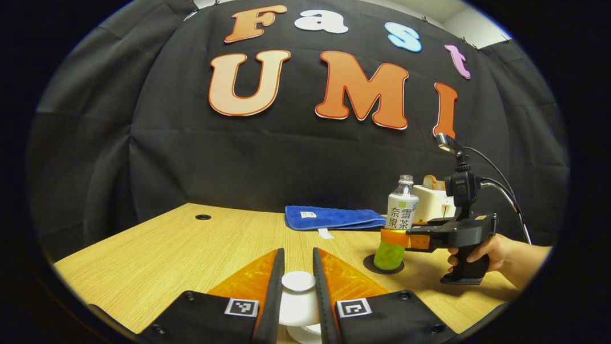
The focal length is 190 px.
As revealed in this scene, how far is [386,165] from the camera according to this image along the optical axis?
2.105ft

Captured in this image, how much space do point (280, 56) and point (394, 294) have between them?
0.77m

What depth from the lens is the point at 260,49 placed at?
545 mm

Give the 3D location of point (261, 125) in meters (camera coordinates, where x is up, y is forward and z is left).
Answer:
(0.188, 0.610, 0.154)

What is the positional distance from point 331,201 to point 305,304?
610 mm

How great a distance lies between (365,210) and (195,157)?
26.78 inches

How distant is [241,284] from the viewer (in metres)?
0.08

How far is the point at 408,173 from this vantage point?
0.64m

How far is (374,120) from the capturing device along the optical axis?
0.61 metres

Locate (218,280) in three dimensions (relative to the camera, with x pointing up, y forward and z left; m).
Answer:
(-0.213, 0.234, 0.148)

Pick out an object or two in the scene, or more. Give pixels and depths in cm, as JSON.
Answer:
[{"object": "bottle", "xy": [402, 224], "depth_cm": 28.8}, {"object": "folded blue cloth", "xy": [330, 217], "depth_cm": 60.1}, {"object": "coaster", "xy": [369, 263], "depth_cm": 34.0}, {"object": "white teacup lid", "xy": [298, 282], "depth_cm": 9.6}, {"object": "wooden table", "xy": [171, 257], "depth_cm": 26.0}]

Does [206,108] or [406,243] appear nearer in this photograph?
[406,243]

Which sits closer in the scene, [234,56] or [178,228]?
[178,228]

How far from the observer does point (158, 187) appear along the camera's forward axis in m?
0.56

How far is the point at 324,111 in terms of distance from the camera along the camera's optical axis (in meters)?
0.61

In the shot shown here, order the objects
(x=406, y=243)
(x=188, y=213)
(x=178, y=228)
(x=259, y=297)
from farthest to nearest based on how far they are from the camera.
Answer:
(x=188, y=213)
(x=178, y=228)
(x=406, y=243)
(x=259, y=297)

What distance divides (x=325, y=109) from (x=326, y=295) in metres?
0.63

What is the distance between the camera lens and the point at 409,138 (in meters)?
0.62
